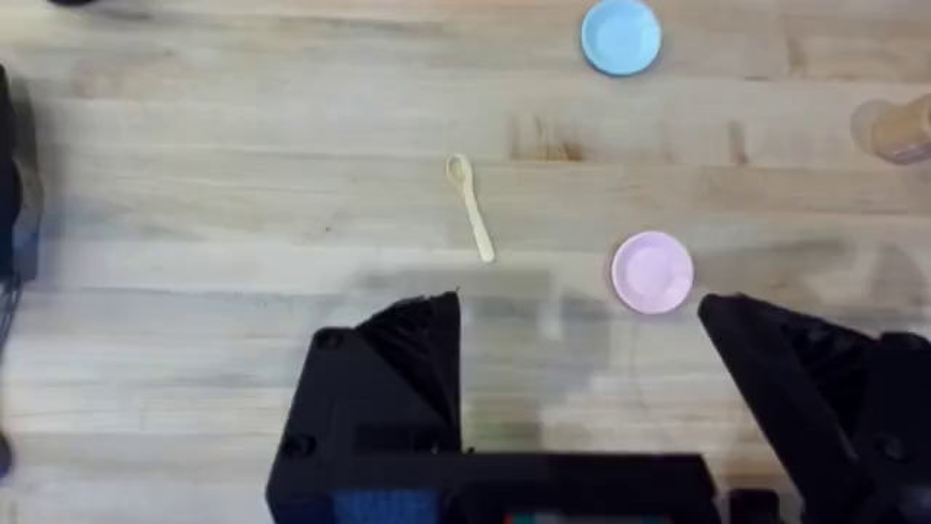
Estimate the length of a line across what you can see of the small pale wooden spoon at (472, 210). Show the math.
Physical size ≈ 11.0 cm
Opposite edges: (454, 155), (489, 261)
Apparent size = √((489 − 454)² + (261 − 155)²) = 112 px
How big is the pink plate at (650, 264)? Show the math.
Physical size ≈ 7.8 cm
Opposite edges: (611, 272), (693, 272)
Apparent size = 693 − 611 = 82 px
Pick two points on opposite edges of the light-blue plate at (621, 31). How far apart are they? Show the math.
Physical size ≈ 8.0 cm
Opposite edges: (581, 37), (661, 37)
Apparent size = 661 − 581 = 80 px
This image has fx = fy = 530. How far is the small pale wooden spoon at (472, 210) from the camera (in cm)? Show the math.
Depth = focal length × physical size / apparent size = 530 × 11.0 / 112 = 52.1 cm
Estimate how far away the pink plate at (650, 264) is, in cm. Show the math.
Depth = focal length × physical size / apparent size = 530 × 7.8 / 82 = 50.4 cm
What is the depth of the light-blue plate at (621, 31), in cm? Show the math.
Depth = focal length × physical size / apparent size = 530 × 8.0 / 80 = 53.0 cm
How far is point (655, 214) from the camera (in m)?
0.52
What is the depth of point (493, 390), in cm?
51.1
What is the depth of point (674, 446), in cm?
51.4
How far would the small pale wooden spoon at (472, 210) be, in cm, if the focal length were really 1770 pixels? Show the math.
Depth = focal length × physical size / apparent size = 1770 × 11.0 / 112 = 173.8 cm
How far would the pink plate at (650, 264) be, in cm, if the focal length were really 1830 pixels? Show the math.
Depth = focal length × physical size / apparent size = 1830 × 7.8 / 82 = 174.1 cm
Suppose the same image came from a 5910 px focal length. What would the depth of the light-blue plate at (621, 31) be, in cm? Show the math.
Depth = focal length × physical size / apparent size = 5910 × 8.0 / 80 = 591.0 cm
